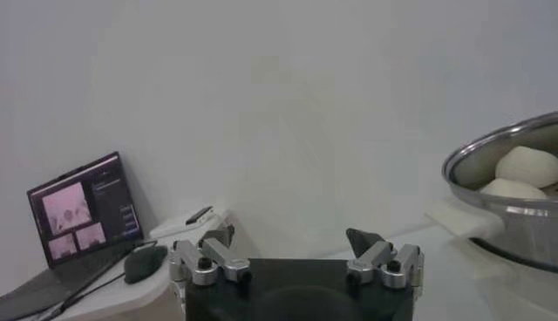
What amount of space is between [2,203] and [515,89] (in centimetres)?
144.4

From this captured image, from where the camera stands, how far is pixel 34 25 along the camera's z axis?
0.776 m

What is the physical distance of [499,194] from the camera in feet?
1.122

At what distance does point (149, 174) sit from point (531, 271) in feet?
2.621

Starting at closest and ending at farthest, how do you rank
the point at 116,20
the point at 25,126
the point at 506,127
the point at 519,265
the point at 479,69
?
the point at 519,265
the point at 506,127
the point at 479,69
the point at 116,20
the point at 25,126

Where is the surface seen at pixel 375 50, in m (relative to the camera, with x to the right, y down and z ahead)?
(0.209, -0.244, 0.626)

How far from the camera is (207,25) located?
0.685m

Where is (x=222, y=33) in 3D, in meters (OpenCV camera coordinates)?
(-0.137, -0.305, 0.682)

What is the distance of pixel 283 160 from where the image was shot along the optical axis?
711 millimetres

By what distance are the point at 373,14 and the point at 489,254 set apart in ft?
1.682

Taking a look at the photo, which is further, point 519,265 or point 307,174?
point 307,174

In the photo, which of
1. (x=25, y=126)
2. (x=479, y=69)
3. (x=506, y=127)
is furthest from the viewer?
(x=25, y=126)

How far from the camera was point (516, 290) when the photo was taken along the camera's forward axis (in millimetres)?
317

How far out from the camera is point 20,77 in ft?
2.675

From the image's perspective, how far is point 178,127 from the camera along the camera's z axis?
0.749 meters

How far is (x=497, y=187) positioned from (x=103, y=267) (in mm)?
767

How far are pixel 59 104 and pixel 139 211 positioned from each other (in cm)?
37.8

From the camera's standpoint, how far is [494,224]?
293mm

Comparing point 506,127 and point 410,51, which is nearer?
point 506,127

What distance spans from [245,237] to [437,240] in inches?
18.10

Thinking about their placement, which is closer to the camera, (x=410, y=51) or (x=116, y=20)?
(x=410, y=51)

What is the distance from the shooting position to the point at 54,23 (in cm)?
76.4

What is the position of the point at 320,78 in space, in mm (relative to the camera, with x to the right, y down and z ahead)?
(92, -192, 659)
